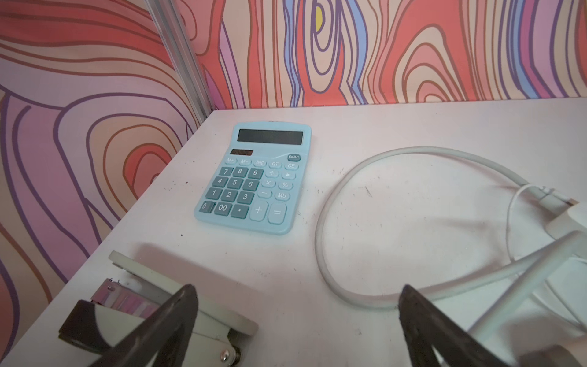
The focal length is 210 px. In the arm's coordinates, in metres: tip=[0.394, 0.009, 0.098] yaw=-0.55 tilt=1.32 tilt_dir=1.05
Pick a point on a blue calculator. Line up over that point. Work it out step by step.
Blue calculator: at (254, 178)
Where the gripper would land: (305, 346)
Gap right in the picture ≈ -0.055 m
Gap up in the picture ≈ 0.151 m
Picture right, in the arm's axes = (cos(yaw), sin(yaw)) = (cos(-0.55), sin(-0.55)) = (0.853, -0.523)
Picture up, in the arm's axes = (-sin(yaw), cos(yaw)) = (0.523, 0.853)
Move = gap right × picture right + gap up × picture up = -0.055 × (0.853, -0.523) + 0.151 × (0.523, 0.853) = (0.032, 0.158) m
New position = tip + move = (0.394, 0.009) + (0.032, 0.158) = (0.426, 0.167) m
Distance to move = √(0.032² + 0.158²) = 0.161 m
Lined up before the move (within 0.02 m)? 0.161 ≥ 0.02, so no
